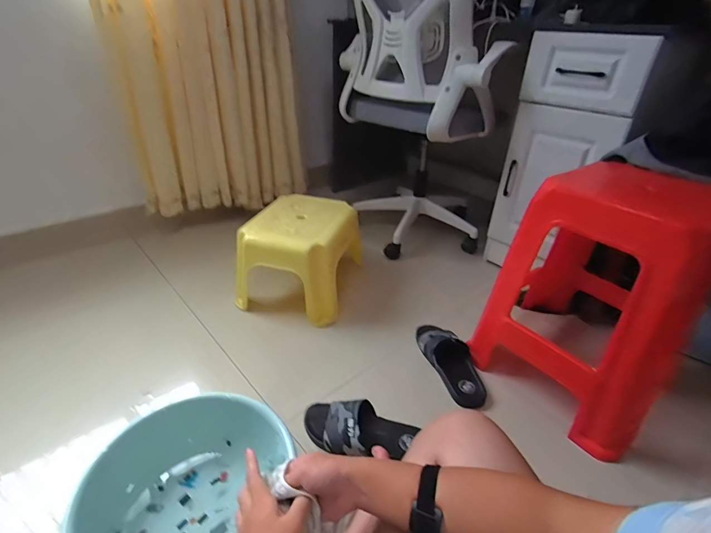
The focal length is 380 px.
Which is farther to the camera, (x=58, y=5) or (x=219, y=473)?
(x=58, y=5)

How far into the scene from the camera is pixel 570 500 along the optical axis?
38.2 centimetres

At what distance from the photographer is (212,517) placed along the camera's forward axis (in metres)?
0.63

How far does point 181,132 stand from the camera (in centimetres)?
141.6

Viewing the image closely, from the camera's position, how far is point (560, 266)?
3.651ft

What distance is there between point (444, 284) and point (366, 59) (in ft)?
2.71

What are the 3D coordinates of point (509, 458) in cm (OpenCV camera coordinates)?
(20.9, 26.2, 52.2)

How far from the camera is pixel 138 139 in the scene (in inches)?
54.09

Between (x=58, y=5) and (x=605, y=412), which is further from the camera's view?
(x=58, y=5)

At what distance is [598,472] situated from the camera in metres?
0.77

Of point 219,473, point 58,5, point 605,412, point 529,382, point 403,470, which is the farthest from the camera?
point 58,5

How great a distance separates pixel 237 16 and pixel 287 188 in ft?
2.20

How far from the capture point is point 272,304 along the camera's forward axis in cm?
113.9

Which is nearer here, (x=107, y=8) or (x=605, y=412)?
(x=605, y=412)

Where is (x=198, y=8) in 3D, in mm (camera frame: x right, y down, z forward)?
(-513, -840, 1249)

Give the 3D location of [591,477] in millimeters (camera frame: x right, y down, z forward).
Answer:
(476, 426, 773)

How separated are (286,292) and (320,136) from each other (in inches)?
45.35

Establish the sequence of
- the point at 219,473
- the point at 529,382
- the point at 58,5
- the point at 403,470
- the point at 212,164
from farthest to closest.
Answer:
1. the point at 212,164
2. the point at 58,5
3. the point at 529,382
4. the point at 219,473
5. the point at 403,470

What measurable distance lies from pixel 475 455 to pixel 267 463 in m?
0.38

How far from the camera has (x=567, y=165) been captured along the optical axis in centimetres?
111.7

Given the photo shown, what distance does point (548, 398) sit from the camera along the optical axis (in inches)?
35.34

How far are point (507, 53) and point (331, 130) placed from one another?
102.2cm

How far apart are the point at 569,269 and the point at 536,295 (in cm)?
14.8
